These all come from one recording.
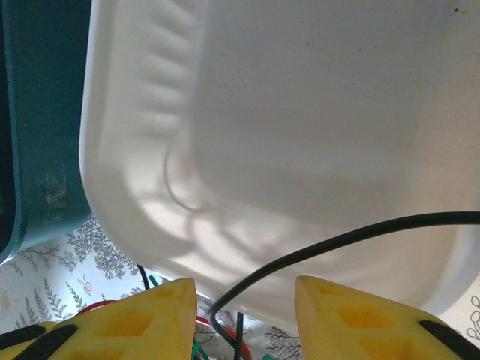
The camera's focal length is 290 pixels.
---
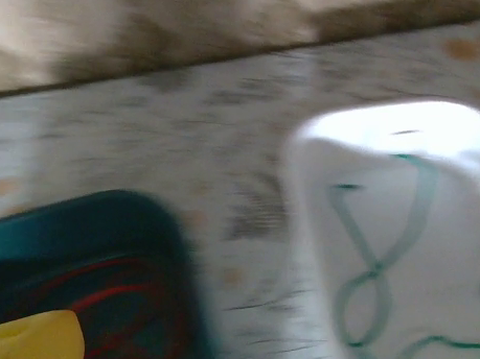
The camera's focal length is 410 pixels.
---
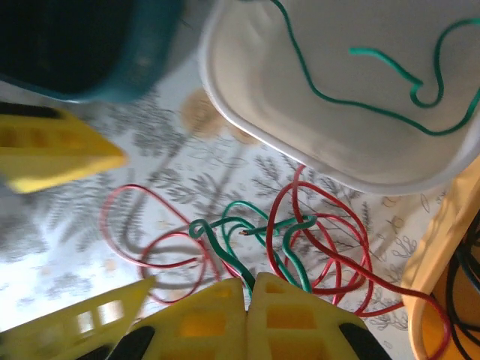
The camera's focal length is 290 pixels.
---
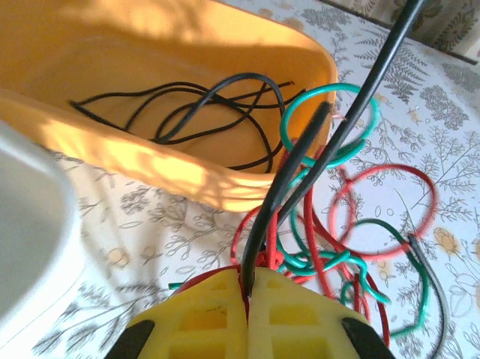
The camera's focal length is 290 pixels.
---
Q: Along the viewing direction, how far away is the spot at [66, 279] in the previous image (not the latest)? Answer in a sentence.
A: The z-distance from the camera to the spot at [66, 279] in the previous image (not the latest) is 29 cm.
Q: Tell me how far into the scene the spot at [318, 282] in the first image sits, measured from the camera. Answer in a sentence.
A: From the lens, the spot at [318, 282] in the first image is about 8 cm away.
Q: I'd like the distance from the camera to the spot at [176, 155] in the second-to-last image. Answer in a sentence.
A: The camera is separated from the spot at [176, 155] in the second-to-last image by 25 cm.
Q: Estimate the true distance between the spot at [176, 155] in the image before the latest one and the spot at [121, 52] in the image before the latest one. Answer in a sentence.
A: A string stretched from the spot at [176, 155] in the image before the latest one to the spot at [121, 52] in the image before the latest one would measure 10 cm.
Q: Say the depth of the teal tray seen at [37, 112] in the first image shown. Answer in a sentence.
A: The teal tray seen at [37, 112] in the first image shown has a depth from the camera of 17 cm.
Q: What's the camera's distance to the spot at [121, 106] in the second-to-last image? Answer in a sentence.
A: The depth of the spot at [121, 106] in the second-to-last image is 26 cm.
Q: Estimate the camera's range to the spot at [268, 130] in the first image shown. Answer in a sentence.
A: The camera sees the spot at [268, 130] in the first image shown at a depth of 17 cm.
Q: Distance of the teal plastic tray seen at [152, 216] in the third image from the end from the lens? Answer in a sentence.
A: The depth of the teal plastic tray seen at [152, 216] in the third image from the end is 26 cm.
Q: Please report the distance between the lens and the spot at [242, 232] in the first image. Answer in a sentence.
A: The depth of the spot at [242, 232] in the first image is 18 cm.
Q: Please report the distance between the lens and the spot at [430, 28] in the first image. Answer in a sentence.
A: The range from the camera to the spot at [430, 28] in the first image is 13 cm.
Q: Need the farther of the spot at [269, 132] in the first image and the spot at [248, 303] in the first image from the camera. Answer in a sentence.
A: When the spot at [269, 132] in the first image and the spot at [248, 303] in the first image are compared by camera distance, the farther is the spot at [269, 132] in the first image.
